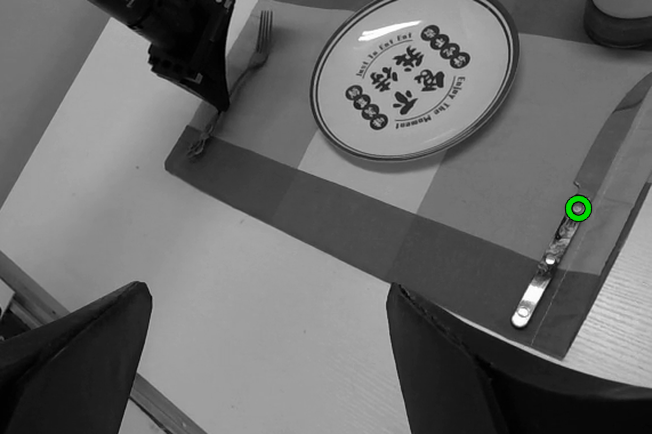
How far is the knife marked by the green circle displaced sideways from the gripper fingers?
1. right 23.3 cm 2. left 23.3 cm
1
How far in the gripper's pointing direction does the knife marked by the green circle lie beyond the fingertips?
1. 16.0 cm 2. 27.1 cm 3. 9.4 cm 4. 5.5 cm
1
